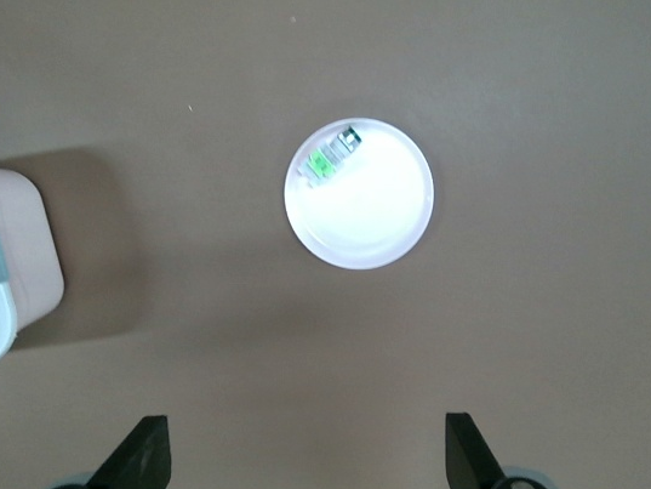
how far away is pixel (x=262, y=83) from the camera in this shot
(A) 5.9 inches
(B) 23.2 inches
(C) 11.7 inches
(B)
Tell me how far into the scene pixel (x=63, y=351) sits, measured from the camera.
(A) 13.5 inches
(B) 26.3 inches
(B)
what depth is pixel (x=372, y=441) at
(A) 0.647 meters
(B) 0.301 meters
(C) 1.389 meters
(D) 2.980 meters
(A)
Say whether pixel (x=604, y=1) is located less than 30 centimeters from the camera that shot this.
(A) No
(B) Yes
(A)
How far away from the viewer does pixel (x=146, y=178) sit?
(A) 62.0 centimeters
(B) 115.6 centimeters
(A)
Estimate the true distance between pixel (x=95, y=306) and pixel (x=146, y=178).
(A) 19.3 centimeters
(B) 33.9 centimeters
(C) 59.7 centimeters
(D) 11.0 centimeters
(A)
